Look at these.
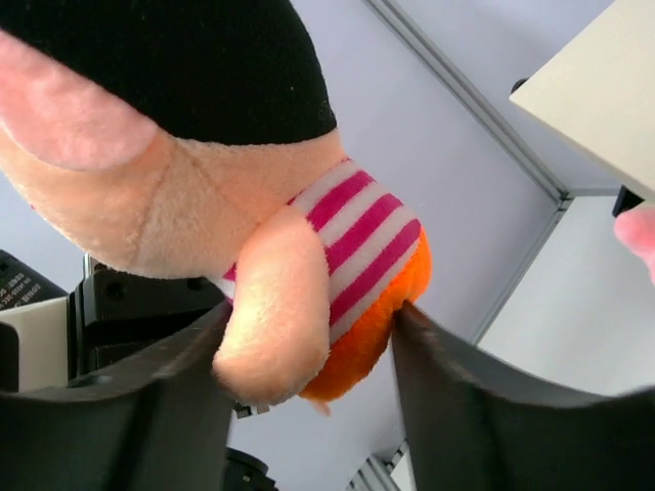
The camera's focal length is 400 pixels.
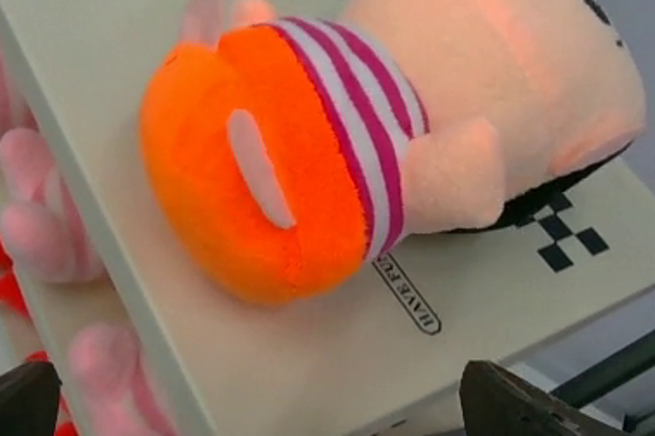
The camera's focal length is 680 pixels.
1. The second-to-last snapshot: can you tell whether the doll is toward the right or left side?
Left
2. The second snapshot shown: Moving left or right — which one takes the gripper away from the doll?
Left
